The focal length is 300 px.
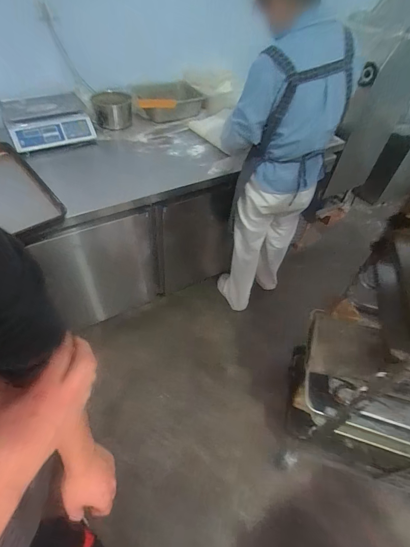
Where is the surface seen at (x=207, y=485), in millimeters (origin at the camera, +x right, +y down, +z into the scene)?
(10, 841, 1224)

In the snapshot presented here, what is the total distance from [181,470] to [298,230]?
1606 mm

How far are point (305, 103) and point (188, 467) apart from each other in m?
1.389

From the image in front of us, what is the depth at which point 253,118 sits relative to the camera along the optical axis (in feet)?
3.236

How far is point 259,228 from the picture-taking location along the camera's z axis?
1.351 m

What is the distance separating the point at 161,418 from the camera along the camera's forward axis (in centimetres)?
137.1

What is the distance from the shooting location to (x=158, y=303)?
1.786 metres

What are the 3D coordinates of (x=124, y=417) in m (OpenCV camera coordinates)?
(-0.353, 0.633, 1.339)

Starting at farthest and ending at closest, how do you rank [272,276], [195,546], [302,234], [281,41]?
1. [302,234]
2. [272,276]
3. [195,546]
4. [281,41]

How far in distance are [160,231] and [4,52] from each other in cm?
104.5

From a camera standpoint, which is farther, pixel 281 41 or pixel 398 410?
pixel 398 410

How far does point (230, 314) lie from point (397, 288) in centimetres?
95.4

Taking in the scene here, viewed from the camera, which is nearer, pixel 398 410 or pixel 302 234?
pixel 398 410

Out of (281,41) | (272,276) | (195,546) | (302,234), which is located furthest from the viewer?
(302,234)

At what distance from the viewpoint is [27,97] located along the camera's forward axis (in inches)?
54.05

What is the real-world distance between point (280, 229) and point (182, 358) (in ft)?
2.706

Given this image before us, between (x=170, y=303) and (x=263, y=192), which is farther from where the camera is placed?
(x=170, y=303)

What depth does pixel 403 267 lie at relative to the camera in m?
0.883

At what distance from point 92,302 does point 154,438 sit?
89.4cm

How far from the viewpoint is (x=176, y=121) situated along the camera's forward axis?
59.11 inches

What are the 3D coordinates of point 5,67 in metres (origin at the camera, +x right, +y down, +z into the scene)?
(-0.912, -0.944, 1.350)

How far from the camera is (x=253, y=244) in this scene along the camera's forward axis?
143.3 cm

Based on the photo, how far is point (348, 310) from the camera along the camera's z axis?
104.3cm
